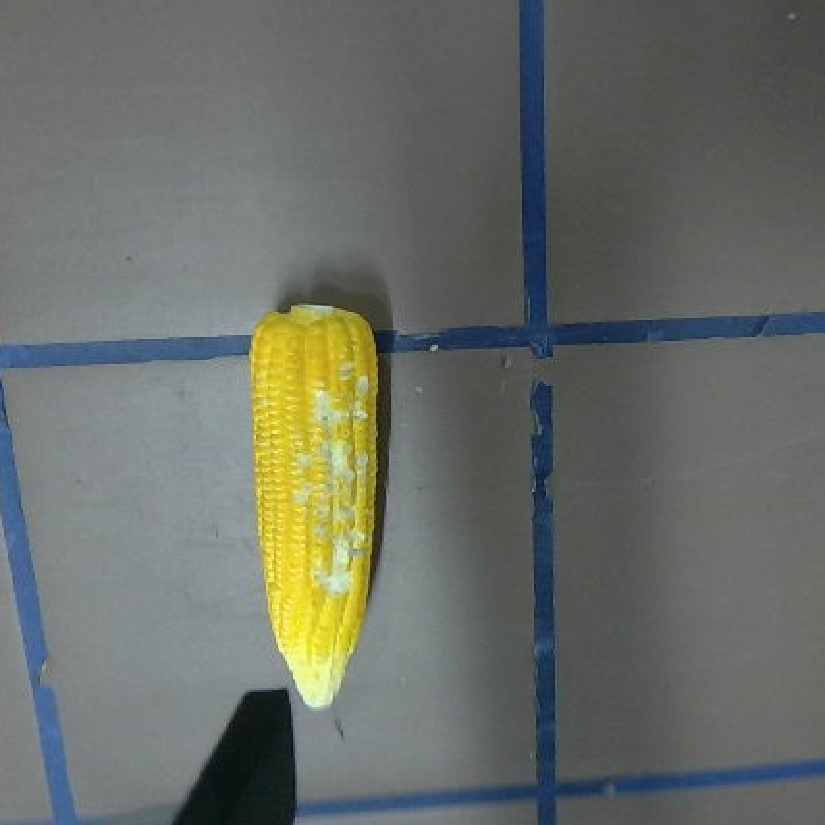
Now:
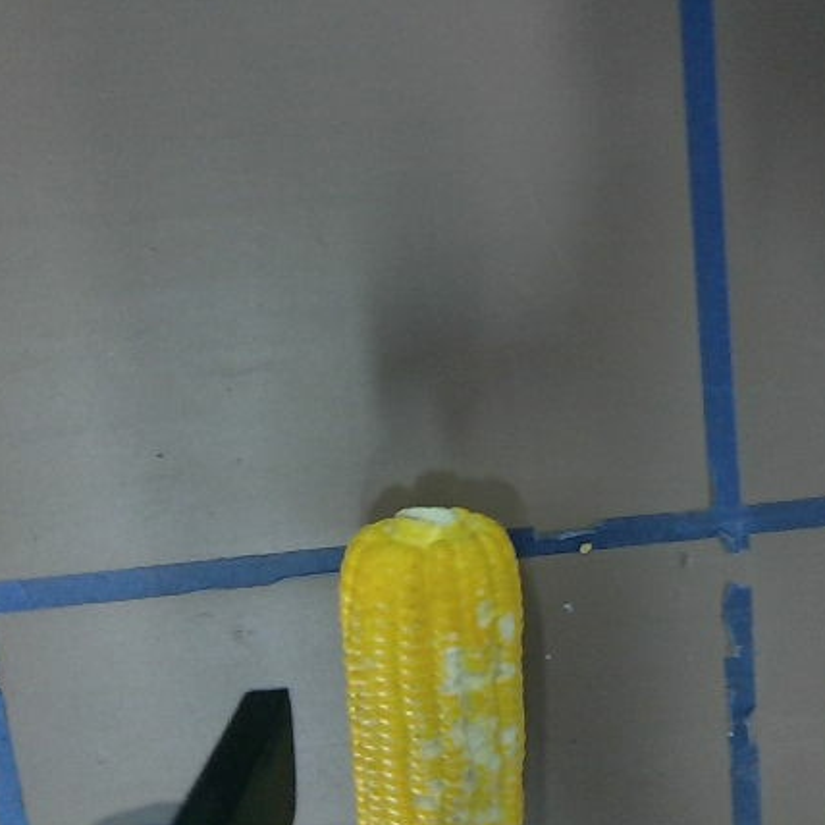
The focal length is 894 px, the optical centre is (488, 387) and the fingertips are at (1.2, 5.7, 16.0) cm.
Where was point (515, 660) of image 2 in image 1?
[369, 411]
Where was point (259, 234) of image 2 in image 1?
[206, 98]
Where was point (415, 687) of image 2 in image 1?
[295, 418]
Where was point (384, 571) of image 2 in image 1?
[278, 338]
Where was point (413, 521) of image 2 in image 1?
[302, 309]
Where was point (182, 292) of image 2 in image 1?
[148, 139]
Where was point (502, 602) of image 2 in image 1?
[359, 367]
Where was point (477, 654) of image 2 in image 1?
[338, 399]
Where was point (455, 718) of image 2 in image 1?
[321, 441]
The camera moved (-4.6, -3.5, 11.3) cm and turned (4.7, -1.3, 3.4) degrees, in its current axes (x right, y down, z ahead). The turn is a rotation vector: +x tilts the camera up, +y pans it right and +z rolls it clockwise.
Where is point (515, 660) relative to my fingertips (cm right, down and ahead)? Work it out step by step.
Same point in image 1: (369, 411)
Lens distortion: small
Corrected for the turn = (369, 411) rotated by (-4.7, 1.3, -3.4) degrees = (393, 491)
Disparity in y = 491 − 660 = -169 px
Pixels from centre = 491 − 387 = 104 px
Depth = (focal length × move down − pixels from centre × move ahead) ÷ disparity = (894 × (-3.5) − 104 × 11.3) ÷ (-169) = (-3129 − 1175.2) ÷ (-169) = -4304.2 ÷ (-169) = 25.5 cm
Right of the camera = (x − centre x) × depth ÷ focal length = (515 − 488) × 25.5 ÷ 894 = 0.8 cm
Down from the camera = (y − centre y) × depth ÷ focal length = (660 − 387) × 25.5 ÷ 894 = 7.8 cm
From the fingertips = (right, down, depth) − fingertips = (0.8, 7.8, 25.5) − (1.2, 5.7, 16.0) = (-0.4, 2.1, 9.5) cm
Between the fingers? no
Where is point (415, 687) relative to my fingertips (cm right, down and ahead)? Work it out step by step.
Same point in image 1: (295, 418)
Lens distortion: small
Corrected for the turn = (295, 418) rotated by (-4.7, 1.3, -3.4) degrees = (319, 502)
Disparity in y = 502 − 687 = -185 px
Pixels from centre = 502 − 387 = 115 px
Depth = (focal length × move down − pixels from centre × move ahead) ÷ disparity = (894 × (-3.5) − 115 × 11.3) ÷ (-185) = (-3129 − 1299.5) ÷ (-185) = -4428.5 ÷ (-185) = 23.9 cm
Right of the camera = (x − centre x) × depth ÷ focal length = (415 − 488) × 23.9 ÷ 894 = -2.0 cm
Down from the camera = (y − centre y) × depth ÷ focal length = (687 − 387) × 23.9 ÷ 894 = 8.0 cm
From the fingertips = (right, down, depth) − fingertips = (-2.0, 8.0, 23.9) − (1.2, 5.7, 16.0) = (-3.2, 2.3, 7.9) cm
Between the fingers? no
